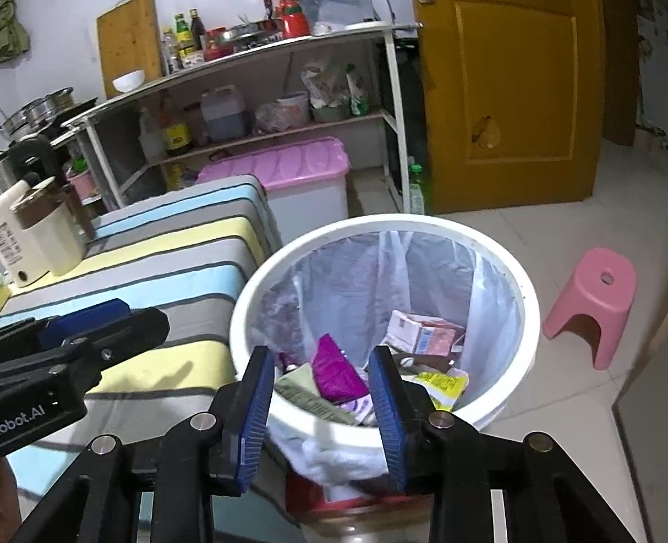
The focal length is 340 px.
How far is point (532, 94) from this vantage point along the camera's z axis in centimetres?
96.6

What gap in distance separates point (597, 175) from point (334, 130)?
4.880ft

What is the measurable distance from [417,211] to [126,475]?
46.99 inches

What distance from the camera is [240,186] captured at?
49.7 centimetres

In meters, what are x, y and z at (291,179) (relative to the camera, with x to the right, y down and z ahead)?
(-0.124, -0.271, 0.969)

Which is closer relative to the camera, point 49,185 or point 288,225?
point 49,185

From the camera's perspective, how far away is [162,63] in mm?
1076

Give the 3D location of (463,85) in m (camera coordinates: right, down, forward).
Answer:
(0.449, -0.632, 0.970)

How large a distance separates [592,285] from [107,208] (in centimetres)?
151.6

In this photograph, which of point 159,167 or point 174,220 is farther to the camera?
point 159,167

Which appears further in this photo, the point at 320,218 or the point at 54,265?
the point at 320,218

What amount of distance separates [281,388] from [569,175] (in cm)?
149.3

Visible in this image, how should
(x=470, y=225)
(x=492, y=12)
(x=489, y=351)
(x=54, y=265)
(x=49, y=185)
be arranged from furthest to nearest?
(x=470, y=225)
(x=492, y=12)
(x=54, y=265)
(x=49, y=185)
(x=489, y=351)

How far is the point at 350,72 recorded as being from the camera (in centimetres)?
108.4

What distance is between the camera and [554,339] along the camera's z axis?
752 millimetres

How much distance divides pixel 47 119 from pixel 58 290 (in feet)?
3.348

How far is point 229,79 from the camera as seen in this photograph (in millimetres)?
1172

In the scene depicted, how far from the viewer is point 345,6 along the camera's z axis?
0.890 metres

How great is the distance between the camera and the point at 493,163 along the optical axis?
1144 mm

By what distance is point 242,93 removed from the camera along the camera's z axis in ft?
3.997

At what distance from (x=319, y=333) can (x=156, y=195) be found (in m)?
1.283

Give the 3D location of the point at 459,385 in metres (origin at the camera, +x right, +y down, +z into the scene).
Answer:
(0.103, 0.093, 0.252)

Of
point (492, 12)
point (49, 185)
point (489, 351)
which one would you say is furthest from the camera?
point (492, 12)
